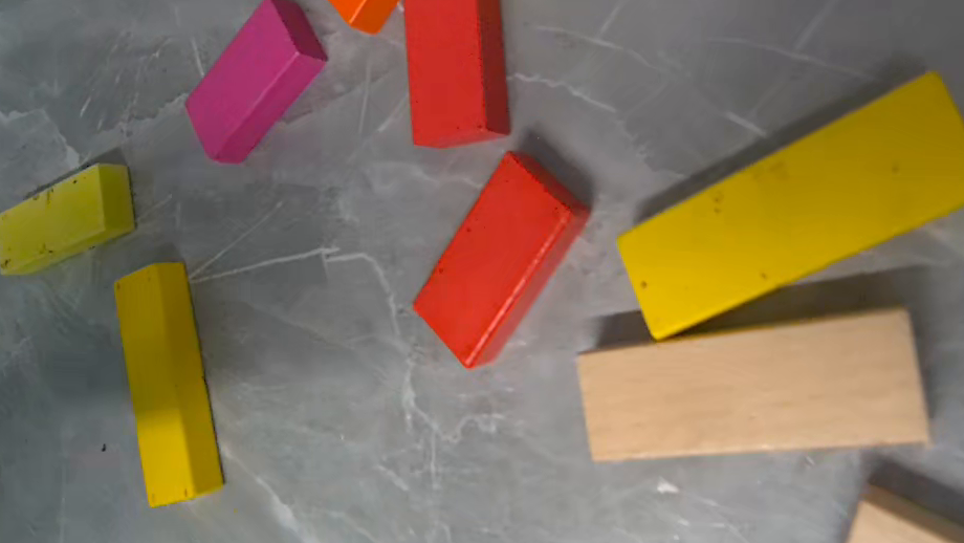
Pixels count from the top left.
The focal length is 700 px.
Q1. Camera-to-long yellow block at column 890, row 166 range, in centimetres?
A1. Its depth is about 16.9 centimetres.

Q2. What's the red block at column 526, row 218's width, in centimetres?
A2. Around 3.2 centimetres across.

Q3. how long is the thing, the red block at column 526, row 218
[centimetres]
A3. close to 6.1 centimetres

